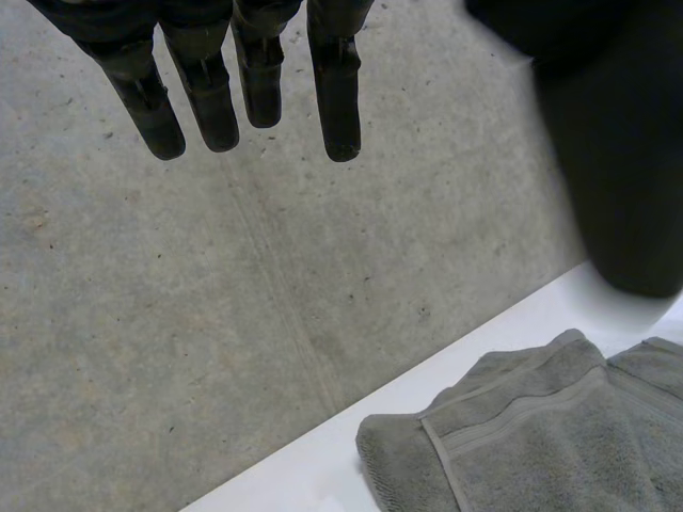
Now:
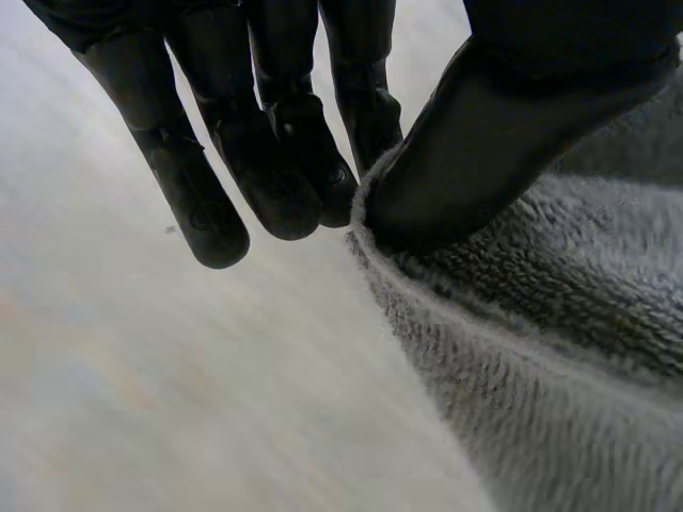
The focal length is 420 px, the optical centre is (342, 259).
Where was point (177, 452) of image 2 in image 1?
[3, 293]
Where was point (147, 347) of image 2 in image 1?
[7, 195]
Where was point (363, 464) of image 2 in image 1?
[170, 359]
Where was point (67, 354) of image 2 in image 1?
out of view
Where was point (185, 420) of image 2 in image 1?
[21, 269]
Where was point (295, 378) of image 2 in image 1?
[137, 270]
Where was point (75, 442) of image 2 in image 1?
out of view
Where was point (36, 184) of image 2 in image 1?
out of view
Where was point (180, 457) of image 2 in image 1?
[5, 298]
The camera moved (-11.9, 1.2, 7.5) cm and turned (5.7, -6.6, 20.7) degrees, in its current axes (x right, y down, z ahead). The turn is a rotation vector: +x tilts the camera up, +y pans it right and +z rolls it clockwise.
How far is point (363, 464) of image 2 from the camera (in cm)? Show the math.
In image 1: (170, 359)
Lens distortion: small
Corrected for the turn = (170, 359) rotated by (-5.7, 6.6, -20.7) degrees = (271, 446)
Shift in x = 271 − 363 = -92 px
Pixels from centre = 271 − 342 = -71 px
Depth = (focal length × move right − pixels from centre × move ahead) / shift = (420 × (-11.9) − (-71) × 7.5) / (-92) = (-4998 − (-532.5)) / (-92) = -4465.5 / (-92) = 48.5 cm
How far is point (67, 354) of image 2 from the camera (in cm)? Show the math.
In image 1: out of view, so can't triangulate
Estimated depth ≈ 45.0 cm
